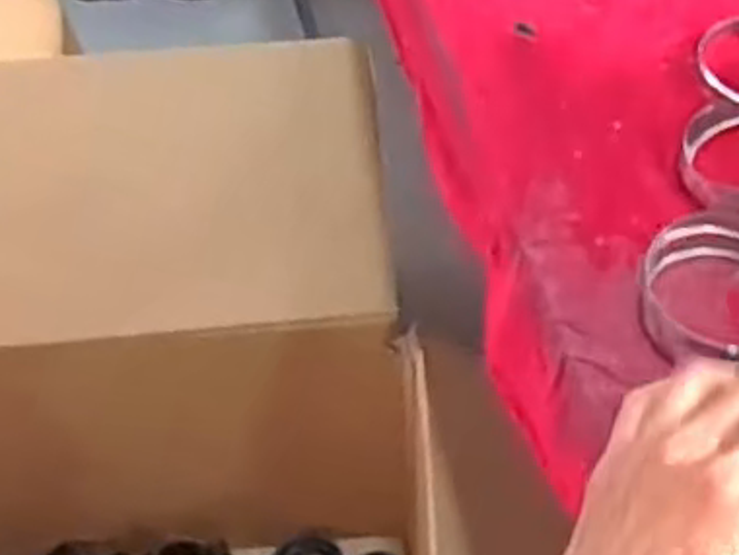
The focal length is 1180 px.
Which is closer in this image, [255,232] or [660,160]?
[660,160]

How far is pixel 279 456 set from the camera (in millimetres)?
1208

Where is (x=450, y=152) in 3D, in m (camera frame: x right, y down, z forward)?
(0.047, -0.072, 0.676)

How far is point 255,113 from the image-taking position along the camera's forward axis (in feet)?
3.131

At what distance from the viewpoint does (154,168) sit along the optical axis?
3.206 feet

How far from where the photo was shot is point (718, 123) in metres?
0.575

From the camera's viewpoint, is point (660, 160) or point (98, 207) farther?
point (98, 207)

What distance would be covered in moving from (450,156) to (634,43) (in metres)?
0.122

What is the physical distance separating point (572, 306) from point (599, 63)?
16.3 cm

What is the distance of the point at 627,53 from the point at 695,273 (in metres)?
0.156

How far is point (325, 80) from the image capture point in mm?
937

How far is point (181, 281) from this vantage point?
977mm

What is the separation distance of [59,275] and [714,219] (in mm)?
611

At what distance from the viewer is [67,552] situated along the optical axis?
1190 mm

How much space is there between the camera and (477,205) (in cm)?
62.7

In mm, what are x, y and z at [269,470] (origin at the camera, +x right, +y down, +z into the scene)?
(-100, 196, 1225)

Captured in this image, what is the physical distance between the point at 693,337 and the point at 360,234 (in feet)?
1.501

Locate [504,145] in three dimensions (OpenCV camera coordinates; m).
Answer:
(0.068, -0.066, 0.586)

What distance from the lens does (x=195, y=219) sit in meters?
0.973

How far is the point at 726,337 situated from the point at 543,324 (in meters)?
0.083
